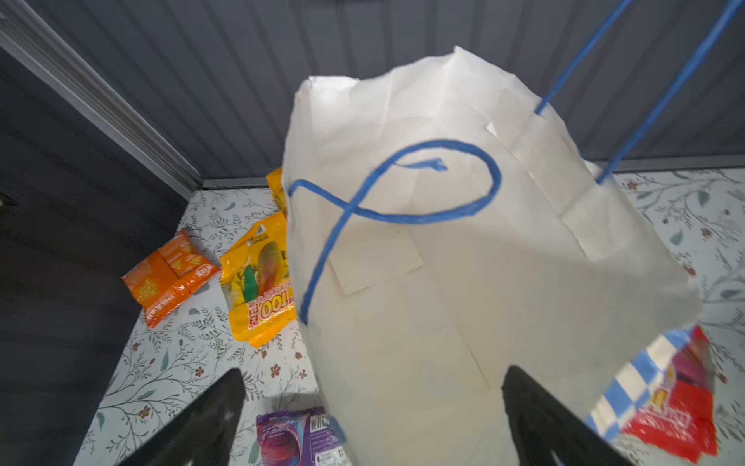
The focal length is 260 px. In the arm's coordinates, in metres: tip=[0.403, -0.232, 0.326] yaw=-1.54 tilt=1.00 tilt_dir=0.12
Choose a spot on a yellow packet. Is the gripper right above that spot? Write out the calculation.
Yellow packet: at (254, 279)
Where the gripper would land: (400, 392)
Error right in the image: about -0.213 m
Error up in the image: about 0.144 m
Image right, in the arm's axes = (cos(yaw), sin(yaw)) = (cos(-1.54), sin(-1.54)) = (0.031, -1.000)
Image up, in the arm's axes = (-sin(yaw), cos(yaw)) = (1.000, 0.031)
Move = error right * image right + error up * image up = -0.213 * (0.031, -1.000) + 0.144 * (1.000, 0.031) = (0.137, 0.217) m
New position = tip + move = (0.403, -0.232) + (0.137, 0.217) = (0.540, -0.015) m
Distance to move = sqrt(0.137^2 + 0.217^2) = 0.257 m
Lined up (within 0.02 m)? 0.257 >= 0.02, so no
